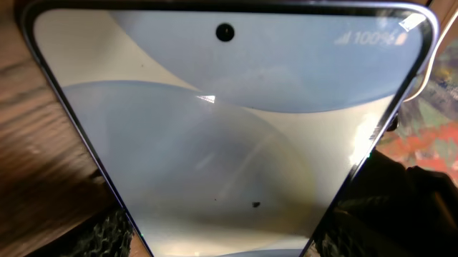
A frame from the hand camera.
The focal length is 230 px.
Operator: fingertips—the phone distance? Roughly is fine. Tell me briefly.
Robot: Around 0.06 metres, I'd say.
